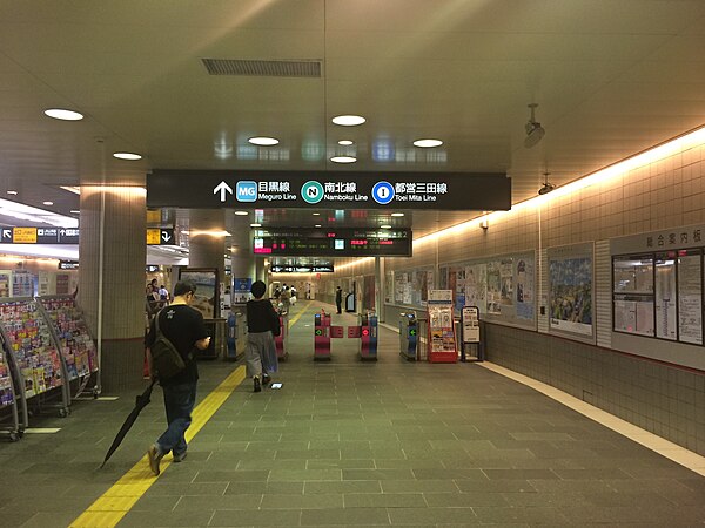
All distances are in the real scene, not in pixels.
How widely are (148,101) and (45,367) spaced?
11.9 ft

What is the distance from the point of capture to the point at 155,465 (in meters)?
4.48

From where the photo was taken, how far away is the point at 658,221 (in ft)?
19.7

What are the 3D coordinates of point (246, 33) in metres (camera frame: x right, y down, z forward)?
(-0.65, -1.42, 3.36)

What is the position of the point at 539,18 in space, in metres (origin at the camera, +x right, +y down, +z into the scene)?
(1.07, -1.41, 3.13)

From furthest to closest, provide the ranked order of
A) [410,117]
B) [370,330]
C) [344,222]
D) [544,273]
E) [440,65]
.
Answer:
[344,222]
[370,330]
[544,273]
[410,117]
[440,65]

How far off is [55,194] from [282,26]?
7.68m

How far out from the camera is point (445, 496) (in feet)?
13.4

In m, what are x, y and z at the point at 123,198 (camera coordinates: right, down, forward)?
(-3.52, -1.00, 8.42)

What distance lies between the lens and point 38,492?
164 inches

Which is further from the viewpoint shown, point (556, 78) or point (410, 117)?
point (410, 117)

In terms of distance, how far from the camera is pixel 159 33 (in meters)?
3.34

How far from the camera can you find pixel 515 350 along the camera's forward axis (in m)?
10.1

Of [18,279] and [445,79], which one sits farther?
[18,279]

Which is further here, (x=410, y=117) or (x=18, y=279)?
(x=18, y=279)

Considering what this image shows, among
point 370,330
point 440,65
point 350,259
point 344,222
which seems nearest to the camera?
point 440,65

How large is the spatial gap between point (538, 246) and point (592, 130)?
403 cm

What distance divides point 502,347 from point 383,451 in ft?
20.0

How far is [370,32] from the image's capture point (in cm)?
331

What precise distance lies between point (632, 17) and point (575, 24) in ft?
0.99

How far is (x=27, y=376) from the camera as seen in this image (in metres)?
5.99

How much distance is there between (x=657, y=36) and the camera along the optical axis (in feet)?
11.0

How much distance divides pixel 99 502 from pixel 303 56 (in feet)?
11.4
